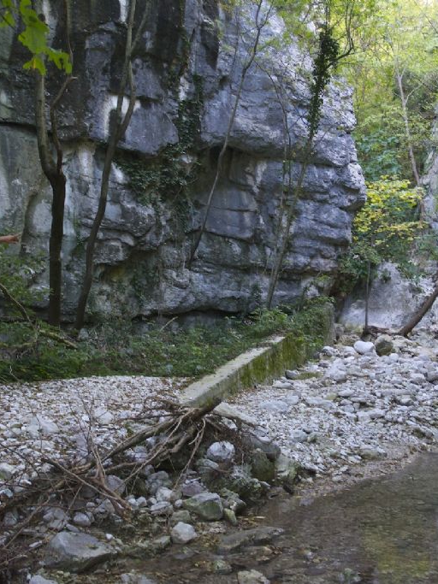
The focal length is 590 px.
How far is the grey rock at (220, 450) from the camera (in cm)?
529.3
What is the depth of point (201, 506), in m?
4.684
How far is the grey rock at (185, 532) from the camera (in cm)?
431.6
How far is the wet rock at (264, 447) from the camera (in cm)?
579.7
